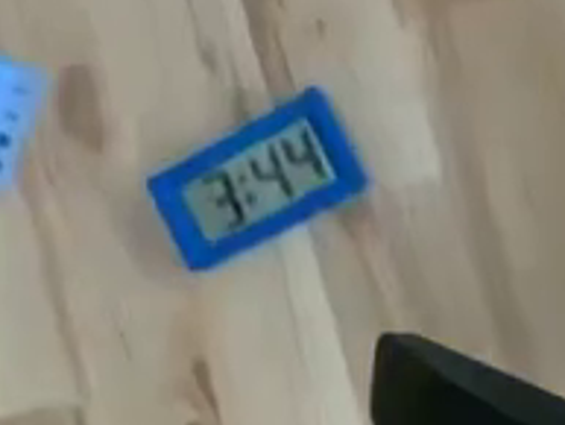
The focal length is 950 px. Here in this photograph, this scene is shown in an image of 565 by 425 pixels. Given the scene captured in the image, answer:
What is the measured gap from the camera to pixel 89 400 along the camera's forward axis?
1.086ft

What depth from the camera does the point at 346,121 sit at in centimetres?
31.5

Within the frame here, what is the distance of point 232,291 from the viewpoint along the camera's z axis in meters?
0.321

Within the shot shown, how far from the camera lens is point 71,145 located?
33.3 cm

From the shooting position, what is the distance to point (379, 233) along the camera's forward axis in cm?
31.3

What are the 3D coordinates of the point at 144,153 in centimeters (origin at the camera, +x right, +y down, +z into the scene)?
(-4.8, -2.0, 32.7)

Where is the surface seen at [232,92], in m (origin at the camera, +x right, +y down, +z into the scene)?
(-0.018, -0.040, 0.322)

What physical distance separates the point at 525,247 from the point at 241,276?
8.5cm

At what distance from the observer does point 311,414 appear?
316 millimetres

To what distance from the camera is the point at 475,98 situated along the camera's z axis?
1.009 feet

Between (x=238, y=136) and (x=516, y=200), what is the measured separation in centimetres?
8.4

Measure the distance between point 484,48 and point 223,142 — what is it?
8.2 centimetres

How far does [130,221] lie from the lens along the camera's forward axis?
0.329 m

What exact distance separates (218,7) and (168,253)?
3.33 inches

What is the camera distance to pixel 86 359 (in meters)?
0.331

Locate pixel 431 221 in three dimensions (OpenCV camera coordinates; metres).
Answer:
(0.043, 0.003, 0.310)
